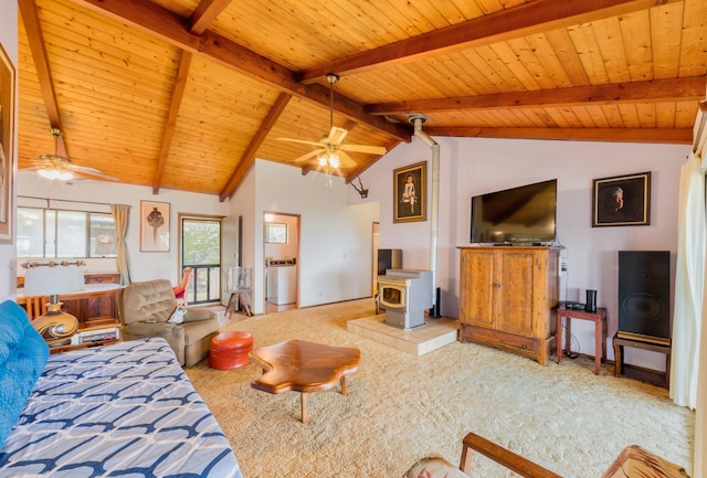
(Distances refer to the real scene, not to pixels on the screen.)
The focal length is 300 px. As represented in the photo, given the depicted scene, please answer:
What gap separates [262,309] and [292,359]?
338 centimetres

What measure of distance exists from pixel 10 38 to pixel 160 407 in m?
2.73

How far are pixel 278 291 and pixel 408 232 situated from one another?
3113 millimetres

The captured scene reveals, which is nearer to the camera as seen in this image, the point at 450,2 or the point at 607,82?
the point at 450,2

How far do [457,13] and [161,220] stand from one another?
6043 millimetres

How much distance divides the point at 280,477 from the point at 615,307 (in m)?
3.77

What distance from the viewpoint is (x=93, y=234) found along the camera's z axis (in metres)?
5.31

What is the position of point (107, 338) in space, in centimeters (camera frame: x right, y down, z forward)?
(-219, 89, 264)

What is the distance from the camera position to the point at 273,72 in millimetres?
3416

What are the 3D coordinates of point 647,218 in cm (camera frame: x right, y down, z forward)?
(305, -22, 307)

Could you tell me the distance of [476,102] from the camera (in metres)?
3.32

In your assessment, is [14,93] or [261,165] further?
[261,165]

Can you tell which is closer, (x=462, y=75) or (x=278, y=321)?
(x=462, y=75)

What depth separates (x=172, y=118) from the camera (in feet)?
13.6

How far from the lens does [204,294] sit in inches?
258

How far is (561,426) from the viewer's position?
2.19 metres

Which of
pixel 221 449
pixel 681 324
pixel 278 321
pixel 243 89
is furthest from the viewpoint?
pixel 278 321

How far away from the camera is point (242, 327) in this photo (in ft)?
15.8

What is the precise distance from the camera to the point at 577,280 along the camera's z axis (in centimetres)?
357

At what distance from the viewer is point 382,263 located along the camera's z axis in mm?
5492

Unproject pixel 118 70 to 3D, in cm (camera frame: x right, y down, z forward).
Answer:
(-274, -197, 346)

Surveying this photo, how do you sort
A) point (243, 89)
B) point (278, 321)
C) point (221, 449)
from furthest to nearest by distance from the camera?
point (278, 321) → point (243, 89) → point (221, 449)

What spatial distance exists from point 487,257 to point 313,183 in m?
3.92
